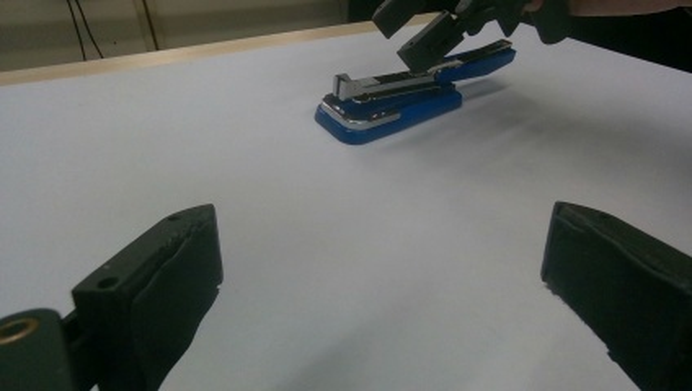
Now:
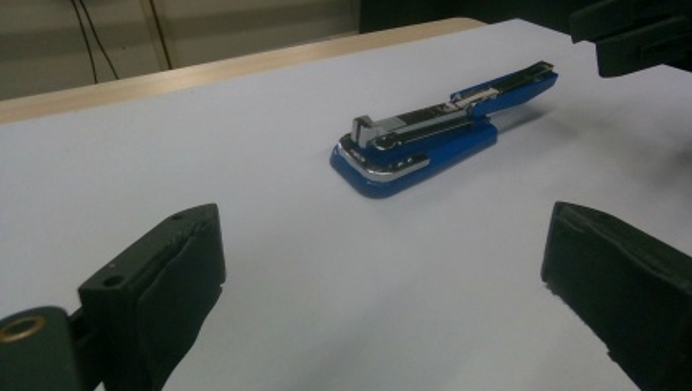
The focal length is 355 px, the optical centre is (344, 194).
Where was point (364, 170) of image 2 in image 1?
[344, 120]
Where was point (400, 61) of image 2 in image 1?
[380, 43]
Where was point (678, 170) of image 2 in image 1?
[614, 130]
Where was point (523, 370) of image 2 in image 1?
[467, 260]
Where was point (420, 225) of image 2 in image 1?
[390, 164]
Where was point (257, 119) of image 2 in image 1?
[249, 85]
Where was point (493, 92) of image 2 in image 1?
[458, 62]
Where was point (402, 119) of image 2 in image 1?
[377, 79]
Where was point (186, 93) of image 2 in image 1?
[185, 64]
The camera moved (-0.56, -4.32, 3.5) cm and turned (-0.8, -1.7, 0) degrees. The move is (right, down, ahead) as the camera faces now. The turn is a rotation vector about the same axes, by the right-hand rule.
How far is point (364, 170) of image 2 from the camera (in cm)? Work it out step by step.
Match in image 1: (344, 120)
Lens distortion: small
Corrected for the turn = (344, 120) rotated by (0.8, 1.7, 0) degrees = (355, 115)
Parallax in y = 115 − 170 = -55 px
Pixels from centre = 115 − 194 = -79 px
Depth = (focal length × move down − pixels from centre × move ahead) ÷ parallax = (355 × (-4.32) − (-79) × 3.5) ÷ (-55) = (-1533.6 − (-276.5)) ÷ (-55) = -1257.1 ÷ (-55) = 22.9 cm
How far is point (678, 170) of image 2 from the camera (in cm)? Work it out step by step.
Match in image 1: (614, 130)
Lens distortion: small
Corrected for the turn = (614, 130) rotated by (0.8, 1.7, 0) degrees = (632, 123)
Parallax in y = 123 − 170 = -47 px
Pixels from centre = 123 − 194 = -71 px
Depth = (focal length × move down − pixels from centre × move ahead) ÷ parallax = (355 × (-4.32) − (-71) × 3.5) ÷ (-47) = (-1533.6 − (-248.5)) ÷ (-47) = -1285.1 ÷ (-47) = 27.3 cm
